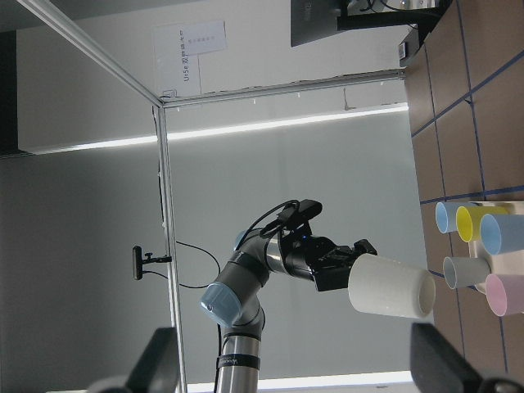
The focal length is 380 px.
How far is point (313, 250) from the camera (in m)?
0.600
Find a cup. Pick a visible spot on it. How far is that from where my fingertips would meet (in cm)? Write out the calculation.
Where the fingertips would meet: pixel (292, 336), depth ≈ 16.0 cm
Cup: pixel (385, 286), depth ≈ 49.3 cm
Forward = object depth - fingertip depth = 49.3 - 16.0 = 33.3 cm
Right of the fingertips ≈ 14.4 cm
Down from the fingertips ≈ 6.1 cm
Straight-line distance = √(forward² + right² + down²) = √(33.3² + 14.4² + 6.1²) = 36.8 cm
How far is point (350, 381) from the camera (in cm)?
210.5
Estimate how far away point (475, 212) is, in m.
0.766
